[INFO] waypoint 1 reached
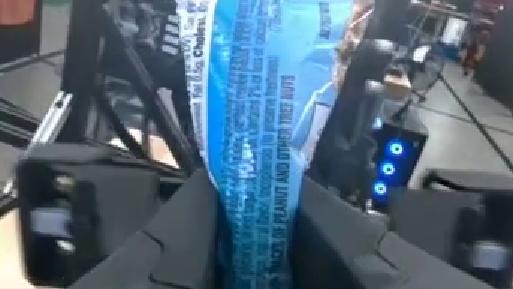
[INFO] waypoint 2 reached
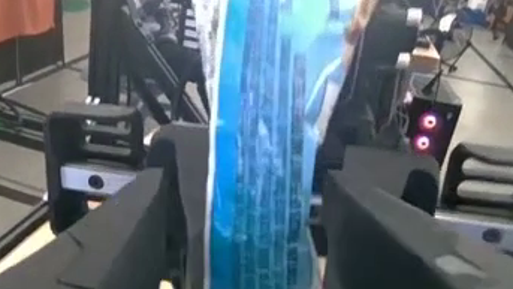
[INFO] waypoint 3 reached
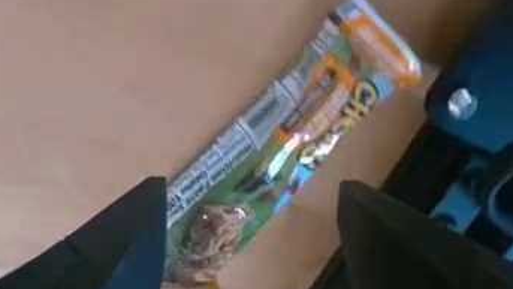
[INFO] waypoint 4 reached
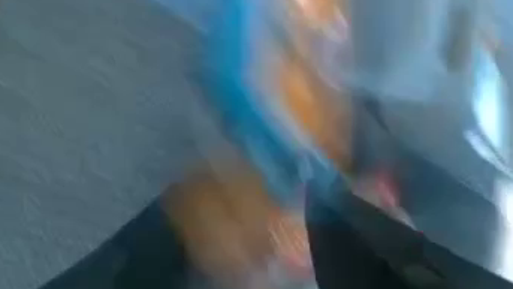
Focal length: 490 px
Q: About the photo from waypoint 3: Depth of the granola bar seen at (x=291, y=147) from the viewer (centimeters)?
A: 16.7 centimeters
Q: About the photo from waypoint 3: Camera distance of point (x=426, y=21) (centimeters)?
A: 15.9 centimeters
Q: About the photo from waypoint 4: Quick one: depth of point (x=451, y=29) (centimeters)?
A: 34.9 centimeters
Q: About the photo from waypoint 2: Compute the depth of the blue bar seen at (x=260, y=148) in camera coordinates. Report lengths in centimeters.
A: 9.7 centimeters
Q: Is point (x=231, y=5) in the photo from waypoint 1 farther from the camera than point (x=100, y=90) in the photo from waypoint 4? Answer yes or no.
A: No
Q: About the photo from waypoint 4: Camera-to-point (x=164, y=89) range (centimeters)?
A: 26.1 centimeters
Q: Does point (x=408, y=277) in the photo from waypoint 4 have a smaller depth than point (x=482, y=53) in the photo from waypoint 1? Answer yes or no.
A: Yes
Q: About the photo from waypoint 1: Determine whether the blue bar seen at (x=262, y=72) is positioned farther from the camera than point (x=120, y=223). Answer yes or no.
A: No
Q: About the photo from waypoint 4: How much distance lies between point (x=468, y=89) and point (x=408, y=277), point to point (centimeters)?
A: 29.8 centimeters
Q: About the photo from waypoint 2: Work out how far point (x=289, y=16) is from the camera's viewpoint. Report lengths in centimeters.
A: 9.8 centimeters
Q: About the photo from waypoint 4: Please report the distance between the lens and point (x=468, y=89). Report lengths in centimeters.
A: 33.2 centimeters
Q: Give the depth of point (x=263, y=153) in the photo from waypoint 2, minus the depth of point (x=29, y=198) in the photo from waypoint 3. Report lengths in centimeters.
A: -5.7 centimeters
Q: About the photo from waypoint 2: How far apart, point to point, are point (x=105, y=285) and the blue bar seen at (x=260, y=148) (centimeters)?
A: 4.3 centimeters
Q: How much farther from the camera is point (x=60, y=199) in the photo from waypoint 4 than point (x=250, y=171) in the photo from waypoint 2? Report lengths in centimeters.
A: 12.8 centimeters
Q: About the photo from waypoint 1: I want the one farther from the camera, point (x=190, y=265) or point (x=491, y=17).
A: Point (x=491, y=17)
